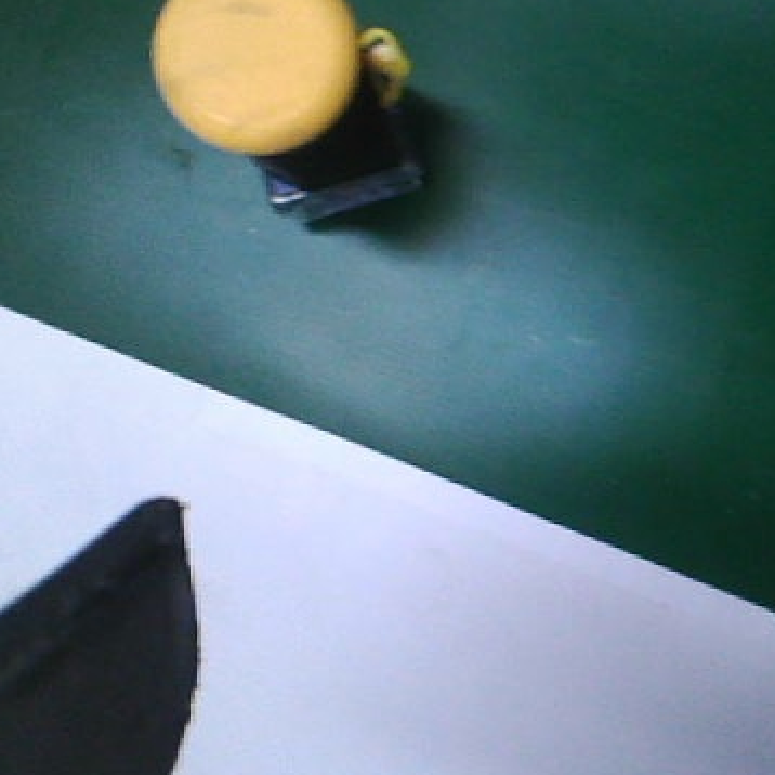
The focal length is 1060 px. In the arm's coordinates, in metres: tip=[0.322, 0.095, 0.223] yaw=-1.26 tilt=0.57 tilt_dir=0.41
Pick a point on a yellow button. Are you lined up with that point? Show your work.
Yellow button: pixel (256, 57)
Going straight down, the gripper lands at: (573, 536)
Error right in the picture ≈ -0.050 m
Error up in the picture ≈ 0.083 m
Picture right, in the arm's axes = (cos(yaw), sin(yaw)) = (cos(-1.26), sin(-1.26)) = (0.306, -0.952)
Picture up, in the arm's axes = (-sin(yaw), cos(yaw)) = (0.952, 0.306)
Move = error right · picture right + error up · picture up = -0.050 · (0.306, -0.952) + 0.083 · (0.952, 0.306) = (0.064, 0.073) m
New position = tip + move = (0.322, 0.095) + (0.064, 0.073) = (0.386, 0.168) m
Length of the move = √(0.064² + 0.073²) = 0.097 m
Lined up (within 0.02 m)? 0.097 ≥ 0.02, so no
